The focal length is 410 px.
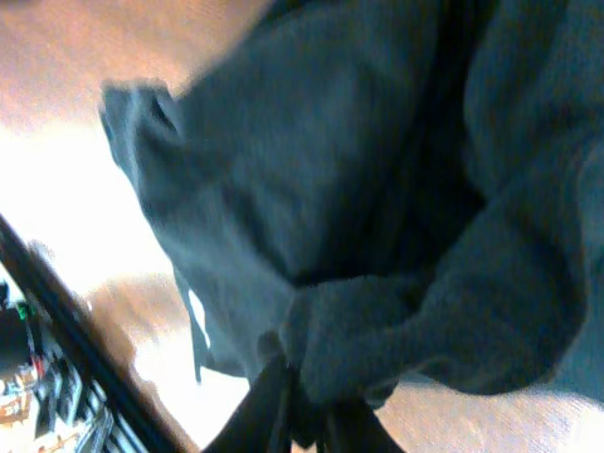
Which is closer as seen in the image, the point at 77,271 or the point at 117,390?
the point at 117,390

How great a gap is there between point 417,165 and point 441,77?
3.4 cm

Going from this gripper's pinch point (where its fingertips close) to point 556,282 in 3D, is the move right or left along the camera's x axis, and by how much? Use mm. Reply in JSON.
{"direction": "right", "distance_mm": 76}

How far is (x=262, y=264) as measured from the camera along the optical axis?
0.490ft

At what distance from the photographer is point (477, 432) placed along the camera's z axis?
0.608ft

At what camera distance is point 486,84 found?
142 mm

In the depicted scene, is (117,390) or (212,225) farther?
(117,390)

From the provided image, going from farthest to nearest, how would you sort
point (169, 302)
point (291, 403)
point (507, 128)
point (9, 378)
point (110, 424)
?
point (9, 378) → point (110, 424) → point (169, 302) → point (507, 128) → point (291, 403)

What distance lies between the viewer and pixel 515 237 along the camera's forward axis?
12.5 centimetres

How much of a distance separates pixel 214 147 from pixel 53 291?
36.9cm

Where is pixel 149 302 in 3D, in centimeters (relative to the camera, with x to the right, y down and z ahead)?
(-12.2, 6.1, 32.5)

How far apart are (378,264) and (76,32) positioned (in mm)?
349

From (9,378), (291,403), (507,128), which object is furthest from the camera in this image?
(9,378)

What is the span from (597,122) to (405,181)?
0.064m

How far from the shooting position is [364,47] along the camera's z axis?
0.441ft

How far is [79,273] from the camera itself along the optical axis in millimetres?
386

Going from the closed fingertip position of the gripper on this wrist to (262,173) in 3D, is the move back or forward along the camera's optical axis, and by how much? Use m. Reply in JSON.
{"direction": "forward", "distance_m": 0.053}

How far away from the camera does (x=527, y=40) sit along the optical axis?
0.136 meters

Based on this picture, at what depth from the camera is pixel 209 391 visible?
29.2 centimetres

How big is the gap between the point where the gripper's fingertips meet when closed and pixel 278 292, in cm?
5.7

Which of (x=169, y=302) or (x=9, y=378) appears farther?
(x=9, y=378)

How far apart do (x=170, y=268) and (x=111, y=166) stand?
0.346 ft

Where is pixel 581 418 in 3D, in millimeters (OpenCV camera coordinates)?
(112, 77, 161)

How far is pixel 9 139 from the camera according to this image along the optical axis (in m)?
0.452

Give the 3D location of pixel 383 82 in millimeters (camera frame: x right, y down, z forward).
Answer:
(27, -48, 136)

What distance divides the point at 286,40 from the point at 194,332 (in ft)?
0.701

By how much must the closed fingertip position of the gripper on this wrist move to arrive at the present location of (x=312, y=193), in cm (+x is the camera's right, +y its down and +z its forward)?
(0.4, -4.6, 4.8)
